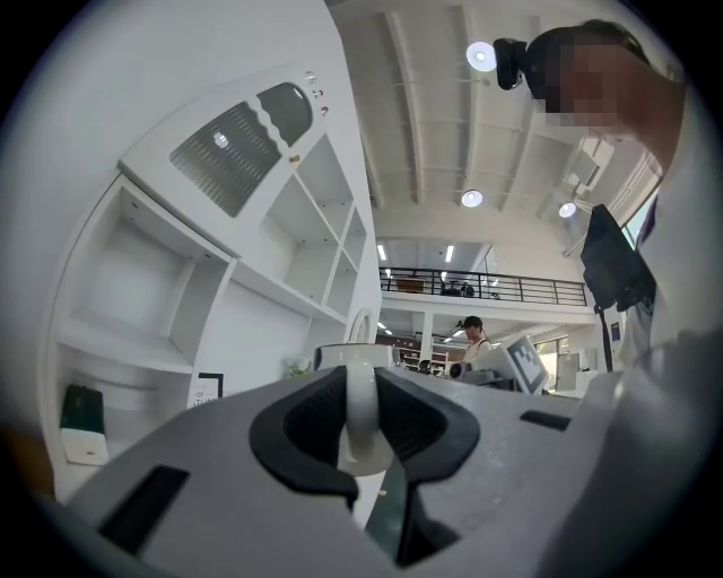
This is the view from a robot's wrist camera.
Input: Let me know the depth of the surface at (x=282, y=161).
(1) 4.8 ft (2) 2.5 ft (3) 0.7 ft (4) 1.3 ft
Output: 4
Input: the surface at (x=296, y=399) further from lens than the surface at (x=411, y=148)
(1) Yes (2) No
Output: 2
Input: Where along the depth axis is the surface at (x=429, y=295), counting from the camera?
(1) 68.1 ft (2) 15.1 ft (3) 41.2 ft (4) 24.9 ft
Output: 2
